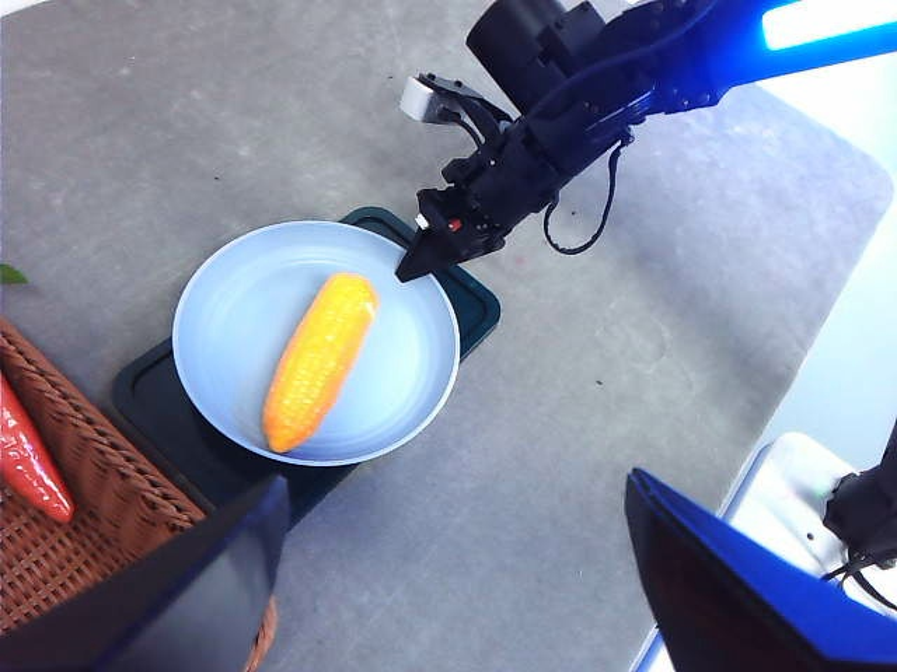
[request] If the image were mirrored left-to-right, which side would the corn be on relative to the pepper at (30, 472), right or left?
[reply] Left
[request] From the camera's angle, does the pepper at (30, 472) head right if it's pushed at the corn?
[reply] Yes
